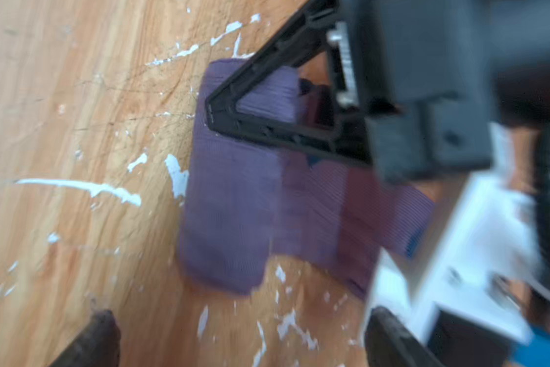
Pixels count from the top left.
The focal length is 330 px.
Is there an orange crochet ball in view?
No

Tell me how far the end effector's fingertips are from the purple sock seen at column 232, row 203. Measure in mm. A rough figure will do.
About 57 millimetres

